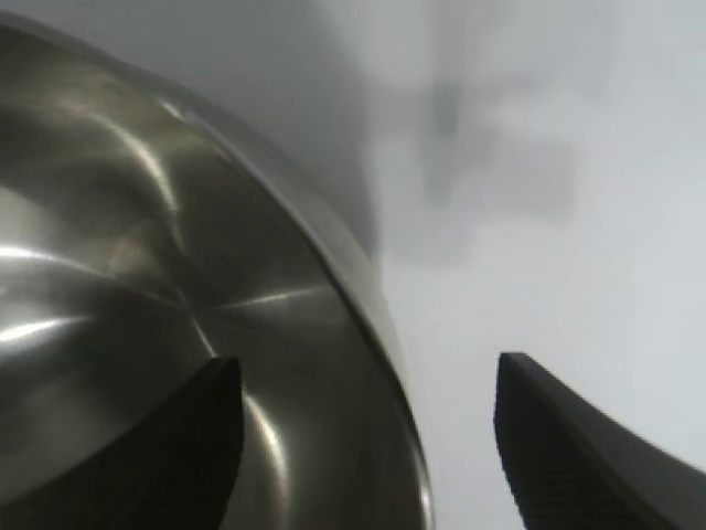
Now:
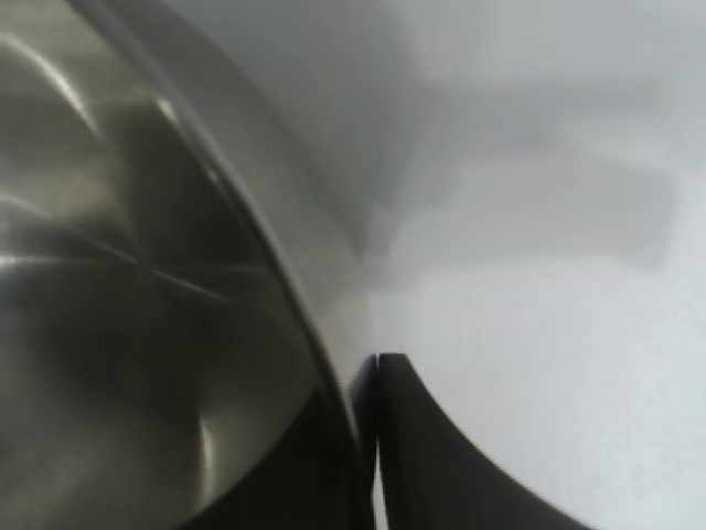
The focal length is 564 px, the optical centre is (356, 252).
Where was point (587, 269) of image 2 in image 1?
[456, 231]
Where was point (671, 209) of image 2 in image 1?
[510, 174]
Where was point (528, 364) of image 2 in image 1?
[424, 316]
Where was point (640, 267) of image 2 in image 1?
[496, 224]
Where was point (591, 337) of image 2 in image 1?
[469, 286]
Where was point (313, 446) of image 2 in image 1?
on the gripper
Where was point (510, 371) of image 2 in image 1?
[411, 324]
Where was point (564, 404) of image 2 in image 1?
[457, 346]
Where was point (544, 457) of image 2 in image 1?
[449, 395]
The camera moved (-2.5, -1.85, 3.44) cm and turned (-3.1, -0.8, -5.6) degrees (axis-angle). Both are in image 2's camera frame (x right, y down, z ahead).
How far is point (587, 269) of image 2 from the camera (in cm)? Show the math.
Match in image 1: (456, 231)
Lens distortion: small
Without the rotation = (456, 231) rotated by (3.1, 0.8, 5.6) degrees = (468, 211)
Disparity in x = 468 − 587 = -119 px
Pixels from centre = 468 − 356 = 112 px
Depth = (focal length × move right − pixels from centre × move ahead) ÷ disparity = (564 × (-2.5) − 112 × 3.44) ÷ (-119) = (-1410 − 385.28) ÷ (-119) = -1795.28 ÷ (-119) = 15.1 cm
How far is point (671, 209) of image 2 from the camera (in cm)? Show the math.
Match in image 1: (510, 174)
Lens distortion: small
Without the rotation = (510, 174) rotated by (3.1, 0.8, 5.6) degrees = (528, 158)
Disparity in x = 528 − 671 = -143 px
Pixels from centre = 528 − 356 = 172 px
Depth = (focal length × move right − pixels from centre × move ahead) ÷ disparity = (564 × (-2.5) − 172 × 3.44) ÷ (-143) = (-1410 − 591.68) ÷ (-143) = -2001.68 ÷ (-143) = 14.0 cm
